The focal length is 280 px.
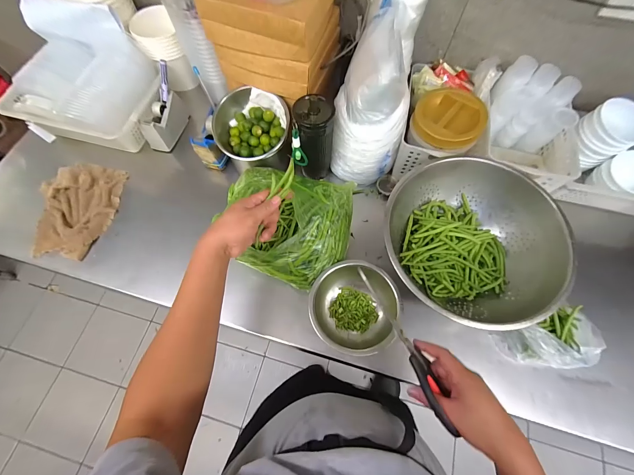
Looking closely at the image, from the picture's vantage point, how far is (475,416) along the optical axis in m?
0.332

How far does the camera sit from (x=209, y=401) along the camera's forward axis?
1.281 metres

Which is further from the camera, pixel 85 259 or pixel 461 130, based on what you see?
pixel 85 259

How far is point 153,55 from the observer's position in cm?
73.7

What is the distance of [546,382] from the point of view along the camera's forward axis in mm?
540

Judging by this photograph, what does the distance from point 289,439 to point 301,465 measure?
66mm

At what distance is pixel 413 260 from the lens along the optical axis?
0.576 m

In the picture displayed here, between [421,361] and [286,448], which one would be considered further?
[421,361]

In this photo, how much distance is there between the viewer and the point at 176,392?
33.6 centimetres

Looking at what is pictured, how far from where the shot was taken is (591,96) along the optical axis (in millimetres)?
658

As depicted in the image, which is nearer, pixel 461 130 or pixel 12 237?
pixel 461 130

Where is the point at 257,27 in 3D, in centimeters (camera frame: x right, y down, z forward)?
(-10.9, -38.3, 51.3)

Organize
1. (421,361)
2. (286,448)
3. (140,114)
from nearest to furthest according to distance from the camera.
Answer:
(286,448) < (421,361) < (140,114)

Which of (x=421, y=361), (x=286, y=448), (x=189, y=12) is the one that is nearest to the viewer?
(x=286, y=448)

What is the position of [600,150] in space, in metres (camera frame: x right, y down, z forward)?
(0.647, -0.200, 0.642)

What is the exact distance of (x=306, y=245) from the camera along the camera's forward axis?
0.544 m

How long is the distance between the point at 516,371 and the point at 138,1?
1.271 metres

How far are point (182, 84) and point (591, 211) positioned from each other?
46.54 inches

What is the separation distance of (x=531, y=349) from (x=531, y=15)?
2.168 ft

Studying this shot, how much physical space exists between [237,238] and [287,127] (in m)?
0.311

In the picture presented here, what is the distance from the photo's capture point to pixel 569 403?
530 mm

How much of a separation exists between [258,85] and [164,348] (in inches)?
21.65

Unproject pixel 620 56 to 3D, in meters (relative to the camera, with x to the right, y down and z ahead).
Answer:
(0.634, -0.379, 0.588)
